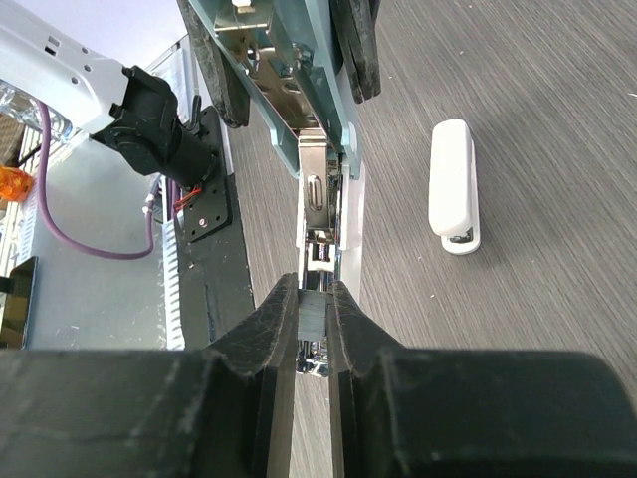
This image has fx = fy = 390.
[INFO] more distant: pixel column 267, row 220 or pixel column 514, row 66: pixel column 267, row 220
[INFO] point-to-point distance pixel column 530, row 328–pixel column 401, row 201: 15 centimeters
[INFO] distance camera to pixel column 619, row 40: 31 centimeters
